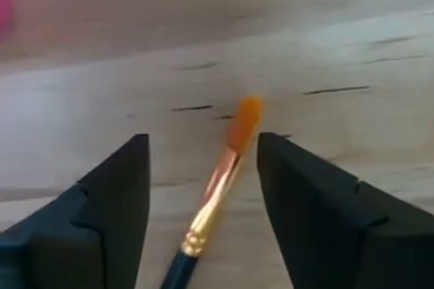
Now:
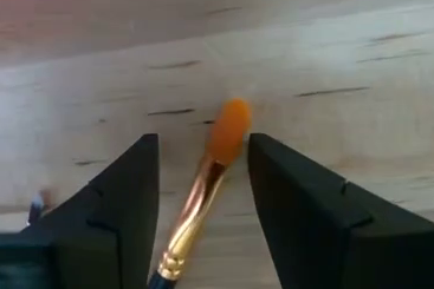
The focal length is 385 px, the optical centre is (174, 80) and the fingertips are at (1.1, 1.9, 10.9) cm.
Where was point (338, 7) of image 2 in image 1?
[345, 14]
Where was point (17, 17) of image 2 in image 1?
[58, 25]
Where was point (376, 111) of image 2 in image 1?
[377, 107]
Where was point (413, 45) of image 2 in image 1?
[413, 47]
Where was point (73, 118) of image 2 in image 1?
[105, 114]
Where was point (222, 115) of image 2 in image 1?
[238, 111]
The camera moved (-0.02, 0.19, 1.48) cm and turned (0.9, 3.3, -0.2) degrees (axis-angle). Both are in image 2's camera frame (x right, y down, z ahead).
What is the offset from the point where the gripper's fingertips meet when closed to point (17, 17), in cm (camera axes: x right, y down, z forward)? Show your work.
In image 1: (58, 25)
Lens distortion: small
Corrected for the turn = (58, 25) rotated by (-0.9, -3.3, 0.2) degrees = (34, 30)
Parallax in x = 34 - 17 = 17 px
Pixels from centre = 34 - 174 = -140 px
Depth = (focal length * move right - pixels from centre * move ahead) / parallax = (385 * (-0.02) - (-140) * 1.48) / 17 = (-7.7 - (-207.2)) / 17 = 199.5 / 17 = 11.7 cm
Right of the camera = (x - centre x) * depth / focal length = (17 - 174) * 11.7 / 385 = -4.8 cm
Down from the camera = (y - centre y) * depth / focal length = (17 - 80) * 11.7 / 385 = -1.9 cm
Offset = (right, down, depth) - fingertips = (-4.8, -1.9, 11.7) - (1.1, 1.9, 10.9) = (-5.9, -3.8, 0.8) cm
Between the fingers? no
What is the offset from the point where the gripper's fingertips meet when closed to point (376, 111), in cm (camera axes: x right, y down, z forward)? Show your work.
In image 1: (377, 107)
Lens distortion: small
Corrected for the turn = (377, 107) rotated by (-0.9, -3.3, 0.2) degrees = (350, 113)
Parallax in x = 350 - 376 = -26 px
Pixels from centre = 350 - 174 = 176 px
Depth = (focal length * move right - pixels from centre * move ahead) / parallax = (385 * (-0.02) - 176 * 1.48) / (-26) = (-7.7 - 260.48) / (-26) = -268.18 / (-26) = 10.3 cm
Right of the camera = (x - centre x) * depth / focal length = (376 - 174) * 10.3 / 385 = 5.4 cm
Down from the camera = (y - centre y) * depth / focal length = (111 - 80) * 10.3 / 385 = 0.8 cm
Offset = (right, down, depth) - fingertips = (5.4, 0.8, 10.3) - (1.1, 1.9, 10.9) = (4.3, -1.1, -0.6) cm
Between the fingers? maybe
